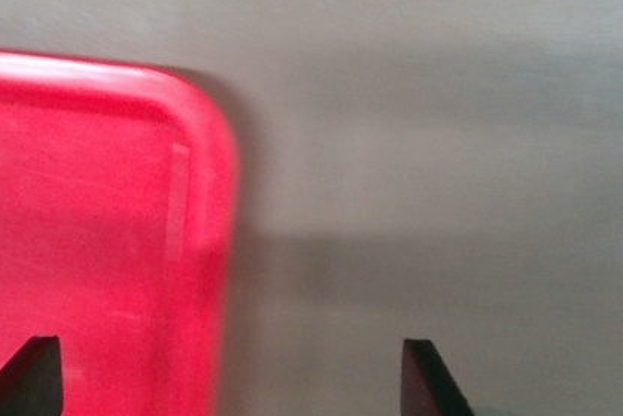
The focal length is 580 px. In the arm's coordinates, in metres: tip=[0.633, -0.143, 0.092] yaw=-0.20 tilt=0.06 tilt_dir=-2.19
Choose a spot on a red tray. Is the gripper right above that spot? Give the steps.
Red tray: pixel (212, 239)
Where the gripper would land: (250, 263)
Gap right in the picture ≈ -0.012 m
Gap up in the picture ≈ 0.021 m
Picture right, in the arm's axes = (cos(yaw), sin(yaw)) = (cos(-0.20), sin(-0.20)) = (0.980, -0.199)
Picture up, in the arm's axes = (-sin(yaw), cos(yaw)) = (0.199, 0.980)
Move = gap right · picture right + gap up · picture up = -0.012 · (0.980, -0.199) + 0.021 · (0.199, 0.980) = (-0.008, 0.023) m
Goal = tip + move = (0.633, -0.143) + (-0.008, 0.023) = (0.625, -0.120) m
Distance to move = √((-0.008)² + 0.023²) = 0.024 m
Lined up (within 0.02 m)? 0.024 ≥ 0.02, so no
